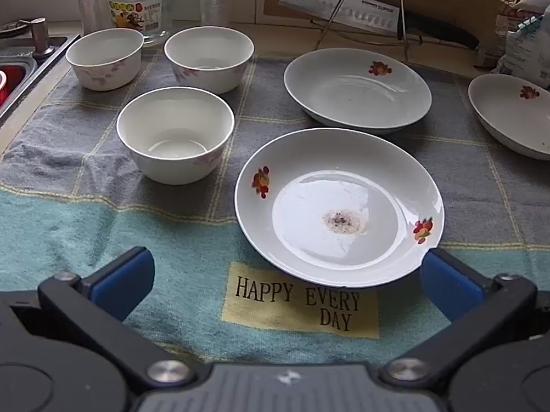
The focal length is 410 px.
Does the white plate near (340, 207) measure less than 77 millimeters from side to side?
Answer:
No.
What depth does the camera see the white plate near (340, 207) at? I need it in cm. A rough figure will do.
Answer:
The distance from the camera to the white plate near (340, 207) is 37 centimeters.
